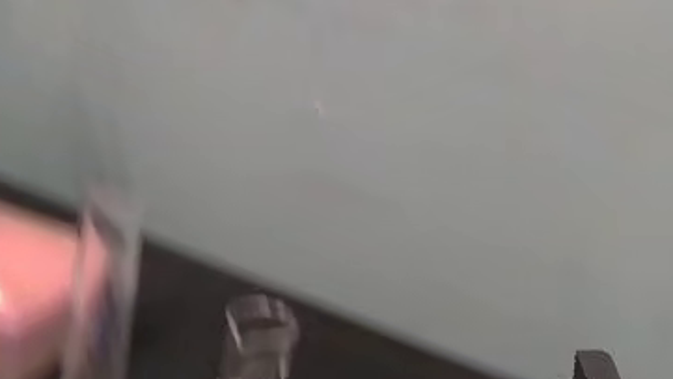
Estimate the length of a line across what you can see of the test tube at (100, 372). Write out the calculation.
Physical size ≈ 1.8 cm
Edge pixels: (62, 369), (124, 375)
Apparent size = √((124 − 62)² + (375 − 369)²) = 62 px
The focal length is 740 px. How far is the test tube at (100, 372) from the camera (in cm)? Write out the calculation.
Distance = focal length × physical size / apparent size = 740 × 1.8 / 62 = 21.5 cm
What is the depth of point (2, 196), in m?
0.588
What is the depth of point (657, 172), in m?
0.708
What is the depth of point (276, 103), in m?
0.834
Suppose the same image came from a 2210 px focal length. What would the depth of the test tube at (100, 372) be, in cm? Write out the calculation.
Distance = focal length × physical size / apparent size = 2210 × 1.8 / 62 = 64.2 cm
